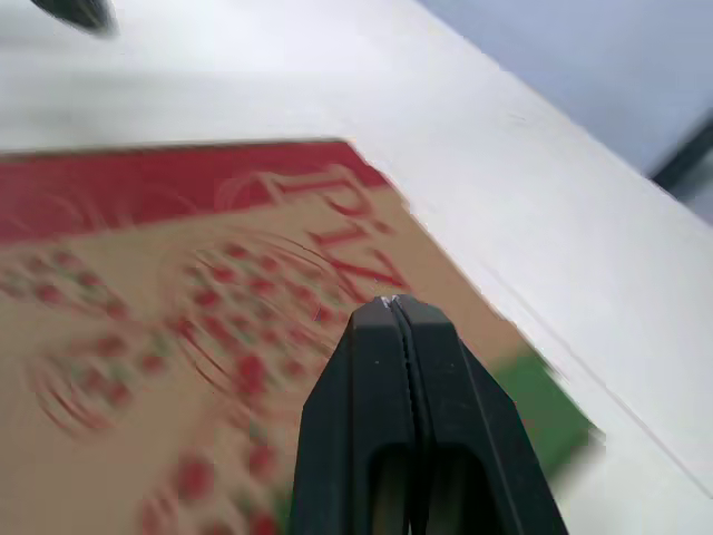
By my estimate, pixel (120, 379) is 5.2 in from the camera.
From where the picture was taken, pixel (435, 363) is about 2.6 in away.
The distance between the lens and pixel (294, 251) is 7.8 in.
Pixel (214, 317) has a depth from the camera of 6.3 in.
In camera coordinates, pixel (591, 380) has a depth of 11.8 in.
Measured from the camera, pixel (272, 235) is 7.9 in away.
The distance from the camera to pixel (237, 467) is 4.9 in.
